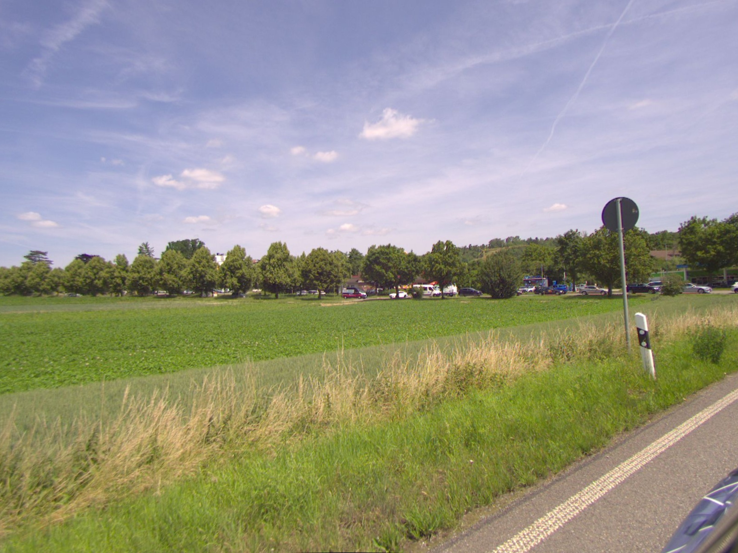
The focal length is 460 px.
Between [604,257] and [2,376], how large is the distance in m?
63.1

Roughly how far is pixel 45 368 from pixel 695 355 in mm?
18300

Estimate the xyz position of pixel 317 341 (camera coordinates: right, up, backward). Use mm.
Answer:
(-2563, -3081, -22438)

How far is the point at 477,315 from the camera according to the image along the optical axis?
134 ft

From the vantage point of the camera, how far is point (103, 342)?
23331 mm

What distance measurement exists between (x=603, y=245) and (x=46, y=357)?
62.8 m

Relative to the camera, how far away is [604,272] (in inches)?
2520

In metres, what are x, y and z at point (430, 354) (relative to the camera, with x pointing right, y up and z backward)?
(2.13, -2.60, -16.01)

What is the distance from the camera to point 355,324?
1286 inches

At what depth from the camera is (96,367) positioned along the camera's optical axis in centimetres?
1581

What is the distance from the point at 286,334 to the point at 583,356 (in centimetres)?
2001

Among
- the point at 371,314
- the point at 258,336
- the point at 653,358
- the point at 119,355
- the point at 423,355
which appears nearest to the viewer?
the point at 653,358

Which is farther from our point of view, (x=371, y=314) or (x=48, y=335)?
(x=371, y=314)

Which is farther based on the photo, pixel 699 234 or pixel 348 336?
pixel 699 234

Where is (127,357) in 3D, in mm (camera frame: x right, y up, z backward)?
(-10014, -3243, -18606)

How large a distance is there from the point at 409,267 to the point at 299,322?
138 ft

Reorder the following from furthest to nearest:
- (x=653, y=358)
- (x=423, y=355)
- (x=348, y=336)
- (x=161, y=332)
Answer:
(x=161, y=332), (x=348, y=336), (x=423, y=355), (x=653, y=358)

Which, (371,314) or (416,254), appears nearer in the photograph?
(371,314)

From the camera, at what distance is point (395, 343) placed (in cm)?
2046

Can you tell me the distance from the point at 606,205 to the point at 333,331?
20.4 m

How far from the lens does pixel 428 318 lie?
38535mm

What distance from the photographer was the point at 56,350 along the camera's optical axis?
1997cm

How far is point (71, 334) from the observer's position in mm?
28551
